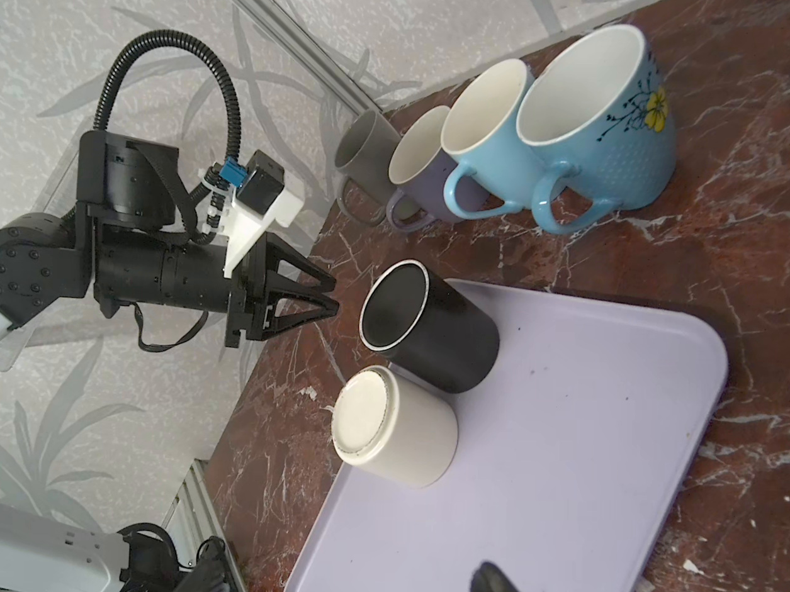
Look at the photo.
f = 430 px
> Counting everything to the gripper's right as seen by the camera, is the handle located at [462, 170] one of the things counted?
yes
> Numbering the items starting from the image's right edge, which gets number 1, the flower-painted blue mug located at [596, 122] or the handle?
the flower-painted blue mug
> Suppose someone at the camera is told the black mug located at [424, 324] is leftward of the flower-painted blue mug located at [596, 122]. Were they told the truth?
yes
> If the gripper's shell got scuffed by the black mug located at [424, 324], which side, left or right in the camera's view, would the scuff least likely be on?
left
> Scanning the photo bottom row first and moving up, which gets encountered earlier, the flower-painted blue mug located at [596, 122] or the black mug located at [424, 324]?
the black mug
